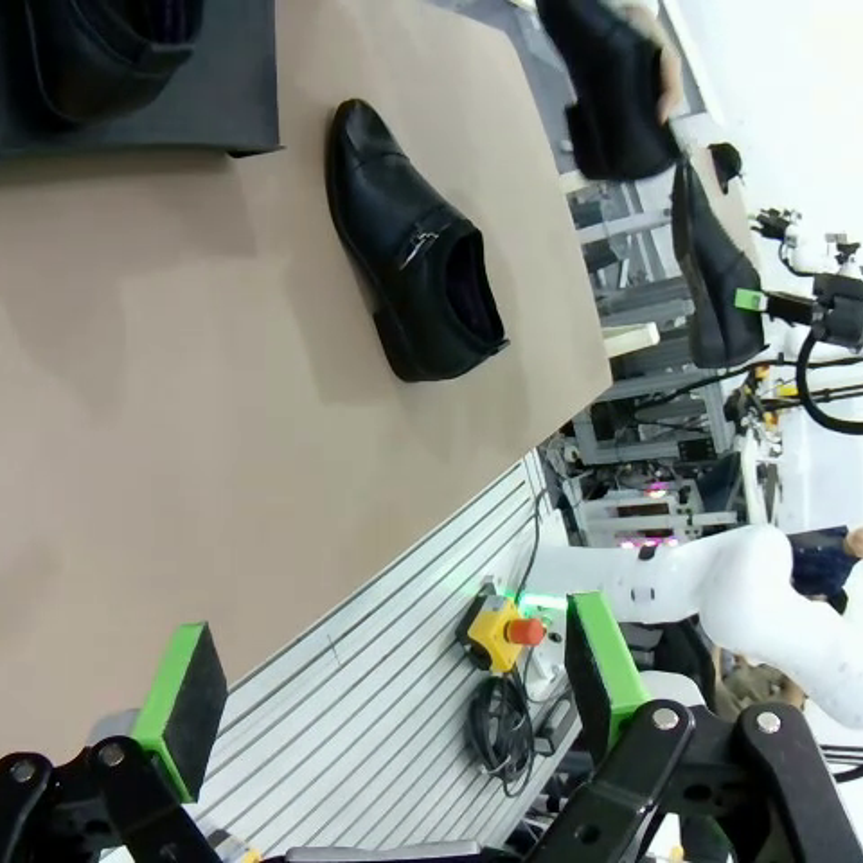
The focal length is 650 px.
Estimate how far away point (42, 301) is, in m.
0.35
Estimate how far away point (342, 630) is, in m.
0.70
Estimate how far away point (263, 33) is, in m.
0.39
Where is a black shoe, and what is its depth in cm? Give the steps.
Pixel: (419, 250)
Opposite edges: (354, 258), (461, 216)
Span in the image = √((461 - 354)² + (258 - 216)²) = 115 px
Actual span ≈ 10.1 cm
Distance from the camera = focal length × actual span / span in the image = 650 × 10.1 / 115 = 57.1 cm
